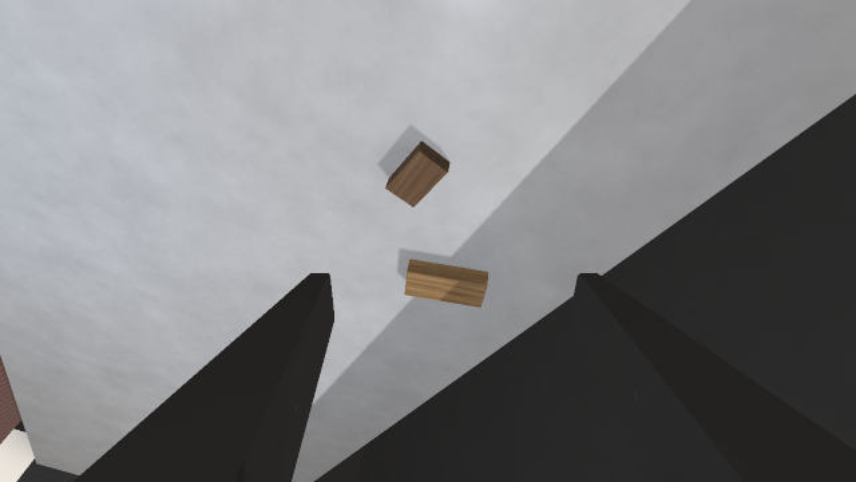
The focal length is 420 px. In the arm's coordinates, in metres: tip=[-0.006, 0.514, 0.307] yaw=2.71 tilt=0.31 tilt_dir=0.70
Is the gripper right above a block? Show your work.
Block: pixel (417, 174)
Going straight down, the gripper lands at: (478, 56)
Offset right in the picture ≈ -0.039 m
Offset up in the picture ≈ -0.087 m
Picture right, in the arm's axes = (cos(yaw), sin(yaw)) = (cos(2.71), sin(2.71)) = (-0.908, 0.418)
Picture up, in the arm's axes = (-sin(yaw), cos(yaw)) = (-0.418, -0.908)
Move = offset right × picture right + offset up × picture up = -0.039 × (-0.908, 0.418) + (-0.087) × (-0.418, -0.908) = (0.072, 0.063) m
Goal = tip + move = (-0.006, 0.514) + (0.072, 0.063) = (0.066, 0.577) m
Distance to move = √(0.072² + 0.063²) = 0.096 m
Lined up (within 0.02 m)? 0.096 ≥ 0.02, so no
